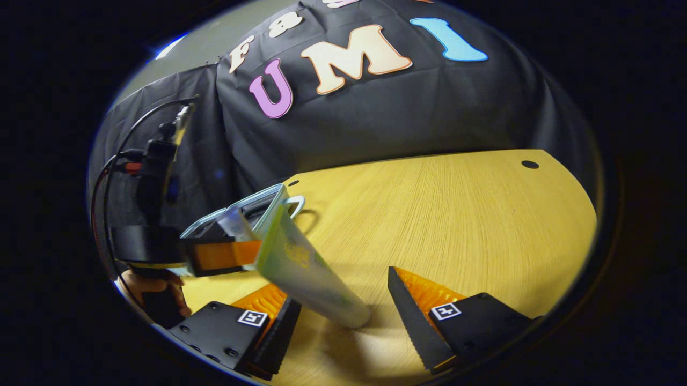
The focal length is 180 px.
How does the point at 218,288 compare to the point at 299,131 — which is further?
the point at 299,131

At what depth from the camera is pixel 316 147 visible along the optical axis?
711 mm

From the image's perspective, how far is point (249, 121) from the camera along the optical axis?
2.635 ft

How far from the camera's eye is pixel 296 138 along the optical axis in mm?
727

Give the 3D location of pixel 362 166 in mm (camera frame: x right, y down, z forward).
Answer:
(66, -132, 635)

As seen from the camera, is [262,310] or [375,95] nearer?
[262,310]

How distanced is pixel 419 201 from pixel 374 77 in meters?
0.486

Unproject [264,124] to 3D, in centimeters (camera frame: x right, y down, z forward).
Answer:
(-41.9, -43.6, 76.3)

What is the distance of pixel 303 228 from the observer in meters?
0.373

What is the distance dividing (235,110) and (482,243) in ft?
4.279

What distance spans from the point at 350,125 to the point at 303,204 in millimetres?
396

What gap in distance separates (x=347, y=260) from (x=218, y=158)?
4.059ft

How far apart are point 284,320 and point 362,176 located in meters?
0.508

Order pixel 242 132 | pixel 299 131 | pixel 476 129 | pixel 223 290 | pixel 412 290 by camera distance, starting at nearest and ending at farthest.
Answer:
pixel 412 290
pixel 223 290
pixel 476 129
pixel 299 131
pixel 242 132

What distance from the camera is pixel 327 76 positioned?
0.497m

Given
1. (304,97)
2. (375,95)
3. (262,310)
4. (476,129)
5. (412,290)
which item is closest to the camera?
(262,310)

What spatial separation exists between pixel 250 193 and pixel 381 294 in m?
1.236

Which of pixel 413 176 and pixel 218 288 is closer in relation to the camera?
pixel 218 288

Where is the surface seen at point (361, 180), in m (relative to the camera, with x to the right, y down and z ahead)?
(0.052, -0.058, 0.515)

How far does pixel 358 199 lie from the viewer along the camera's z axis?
1.354 ft

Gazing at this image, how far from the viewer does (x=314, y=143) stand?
2.310 ft

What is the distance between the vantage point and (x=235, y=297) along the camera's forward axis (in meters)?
0.216

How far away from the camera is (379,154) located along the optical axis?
606 mm
